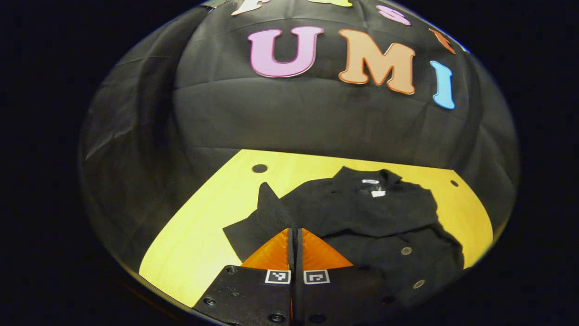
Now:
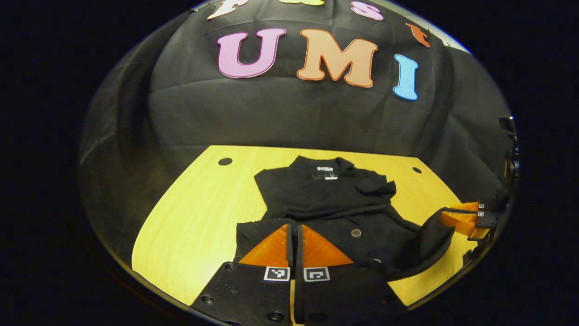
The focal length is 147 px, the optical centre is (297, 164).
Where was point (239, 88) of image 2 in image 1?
[275, 89]
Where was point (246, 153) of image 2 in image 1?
[283, 160]
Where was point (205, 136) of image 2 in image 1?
[236, 139]
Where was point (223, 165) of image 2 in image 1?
[257, 172]
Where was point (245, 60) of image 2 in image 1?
[281, 58]
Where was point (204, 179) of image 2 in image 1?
[234, 188]
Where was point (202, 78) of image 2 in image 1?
[233, 77]
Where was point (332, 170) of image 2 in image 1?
[377, 183]
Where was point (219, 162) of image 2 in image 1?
[253, 169]
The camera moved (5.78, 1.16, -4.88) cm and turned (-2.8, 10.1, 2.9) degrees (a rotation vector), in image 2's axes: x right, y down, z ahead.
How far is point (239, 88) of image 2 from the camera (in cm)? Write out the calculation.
Match in image 1: (275, 89)
Lens distortion: too large to triangulate
Depth by eye ≈ 50.5 cm
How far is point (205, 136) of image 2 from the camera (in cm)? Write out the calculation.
Match in image 1: (236, 139)
Lens distortion: too large to triangulate
Depth by eye ≈ 57.7 cm
